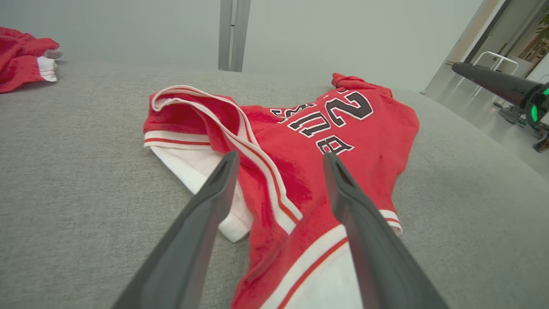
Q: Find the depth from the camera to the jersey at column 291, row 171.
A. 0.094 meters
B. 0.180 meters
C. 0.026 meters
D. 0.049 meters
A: B. 0.180 meters
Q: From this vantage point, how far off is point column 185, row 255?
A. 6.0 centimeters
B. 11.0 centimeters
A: A. 6.0 centimeters
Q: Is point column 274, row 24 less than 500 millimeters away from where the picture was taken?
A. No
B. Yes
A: A. No
